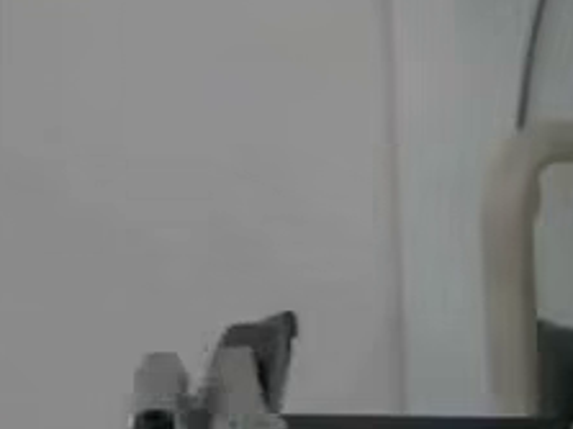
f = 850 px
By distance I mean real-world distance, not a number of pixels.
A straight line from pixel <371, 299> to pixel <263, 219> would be 8.8 cm long.
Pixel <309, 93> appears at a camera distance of 54.2 cm.
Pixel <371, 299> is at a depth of 55.8 cm.
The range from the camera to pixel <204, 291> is 54.8 cm.
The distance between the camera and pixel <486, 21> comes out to 35.9 cm.
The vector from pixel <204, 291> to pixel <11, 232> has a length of 12.1 cm.
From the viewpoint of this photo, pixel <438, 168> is 44.3 cm away.
